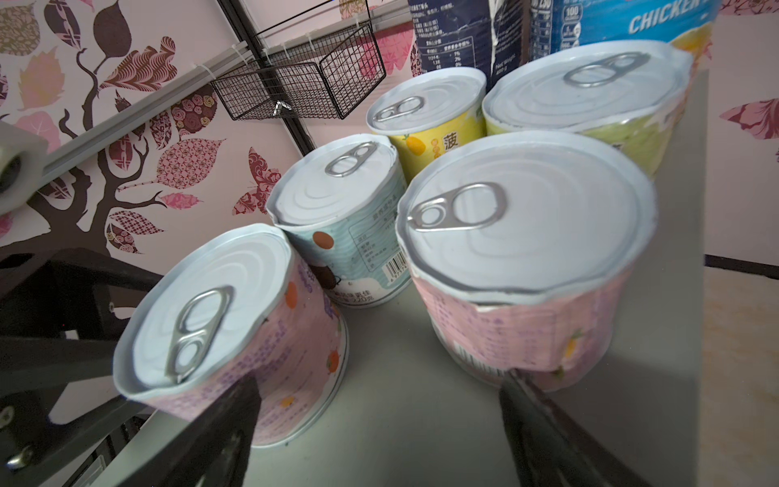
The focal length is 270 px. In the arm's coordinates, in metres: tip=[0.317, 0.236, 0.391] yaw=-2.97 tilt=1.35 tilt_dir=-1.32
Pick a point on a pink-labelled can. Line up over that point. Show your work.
Pink-labelled can: at (236, 315)
Spot straight below the gripper: (399, 418)
Offset right in the picture ≈ -0.043 m
Offset up in the picture ≈ 0.018 m
Picture right, in the arm's axes = (cos(yaw), sin(yaw)) = (cos(-2.97), sin(-2.97)) = (-0.985, -0.171)
Picture up, in the arm's axes = (-sin(yaw), cos(yaw)) = (0.171, -0.985)
Move = offset right · picture right + offset up · picture up = -0.043 · (-0.985, -0.171) + 0.018 · (0.171, -0.985) = (0.045, -0.010) m
New position = tip + move = (0.317, 0.236) + (0.045, -0.010) = (0.362, 0.226) m
Length of the move = √(0.045² + (-0.010)²) = 0.046 m
Lined up already (within 0.02 m)? 0.046 ≥ 0.02, so no
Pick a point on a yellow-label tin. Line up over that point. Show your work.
Yellow-label tin: at (428, 115)
Spot straight below the gripper: (399, 418)
Offset right in the picture ≈ 0.044 m
Offset up in the picture ≈ 0.119 m
Picture right, in the arm's axes = (cos(yaw), sin(yaw)) = (cos(-2.97), sin(-2.97)) = (-0.985, -0.171)
Picture up, in the arm's axes = (-sin(yaw), cos(yaw)) = (0.171, -0.985)
Move = offset right · picture right + offset up · picture up = 0.044 · (-0.985, -0.171) + 0.119 · (0.171, -0.985) = (-0.023, -0.125) m
New position = tip + move = (0.317, 0.236) + (-0.023, -0.125) = (0.294, 0.111) m
Length of the move = √((-0.023)² + (-0.125)²) = 0.127 m
Lined up already (within 0.02 m)? 0.127 ≥ 0.02, so no
